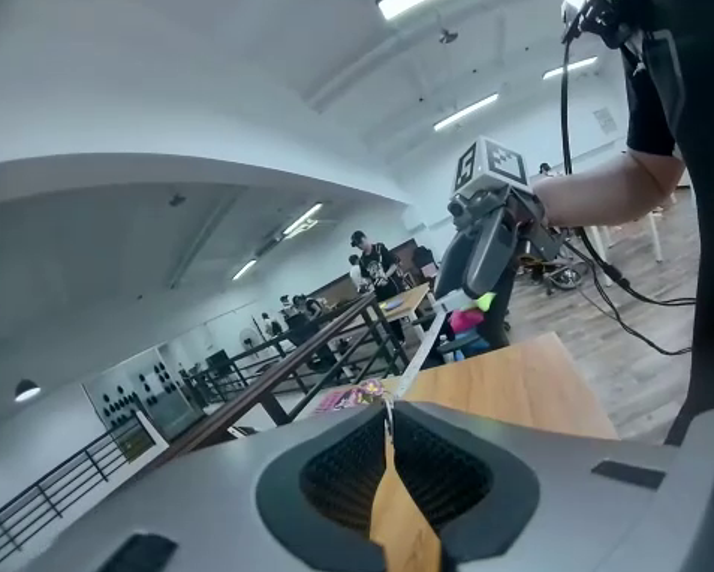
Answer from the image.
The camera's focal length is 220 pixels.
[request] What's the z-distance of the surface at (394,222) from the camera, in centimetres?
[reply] 508 cm or so.
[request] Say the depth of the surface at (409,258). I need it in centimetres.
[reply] Close to 509 cm.
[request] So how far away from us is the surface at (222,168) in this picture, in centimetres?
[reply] About 118 cm.
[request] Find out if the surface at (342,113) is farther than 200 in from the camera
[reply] No
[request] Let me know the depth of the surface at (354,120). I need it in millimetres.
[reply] I'd say 3149 mm.
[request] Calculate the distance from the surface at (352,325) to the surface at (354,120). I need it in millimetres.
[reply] That's roughly 3136 mm.
